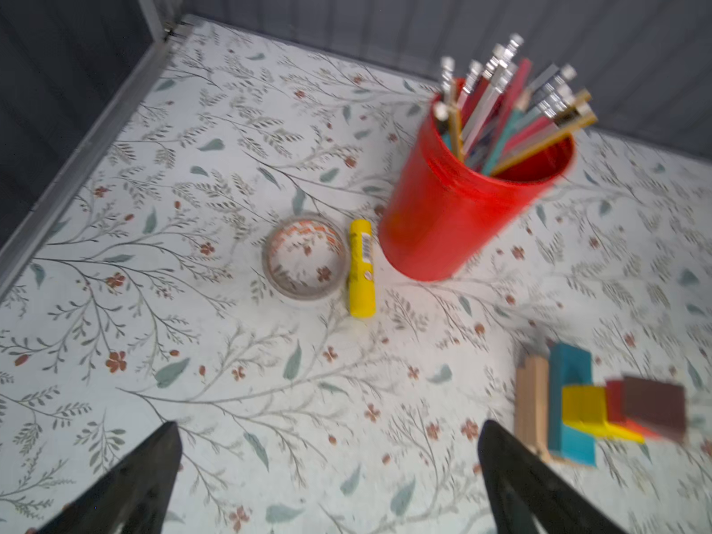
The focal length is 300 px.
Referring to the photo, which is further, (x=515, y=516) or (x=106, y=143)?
(x=106, y=143)

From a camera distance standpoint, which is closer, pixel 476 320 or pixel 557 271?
pixel 476 320

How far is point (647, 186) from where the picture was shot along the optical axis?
0.465 m

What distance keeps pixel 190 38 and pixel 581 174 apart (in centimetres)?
59.3

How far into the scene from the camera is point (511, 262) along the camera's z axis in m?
0.374

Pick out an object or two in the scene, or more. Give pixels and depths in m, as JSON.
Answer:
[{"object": "tape roll", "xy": [303, 256], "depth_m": 0.327}, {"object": "tower", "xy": [581, 402], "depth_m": 0.257}]

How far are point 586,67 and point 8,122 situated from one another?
735 mm

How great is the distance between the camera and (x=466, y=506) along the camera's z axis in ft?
0.880

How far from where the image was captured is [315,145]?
0.390 meters

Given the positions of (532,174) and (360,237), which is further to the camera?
(360,237)

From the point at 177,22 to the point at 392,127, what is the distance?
39.7cm

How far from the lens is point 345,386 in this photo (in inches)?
11.23

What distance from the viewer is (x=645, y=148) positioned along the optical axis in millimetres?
499

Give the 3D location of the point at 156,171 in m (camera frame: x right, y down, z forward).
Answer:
(-0.235, -0.105, 0.333)

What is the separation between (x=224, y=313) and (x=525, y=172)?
296 mm

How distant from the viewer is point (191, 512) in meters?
0.227

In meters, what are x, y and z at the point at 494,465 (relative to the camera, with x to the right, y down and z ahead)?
(0.039, 0.053, 0.090)

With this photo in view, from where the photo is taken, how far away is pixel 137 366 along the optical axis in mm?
257
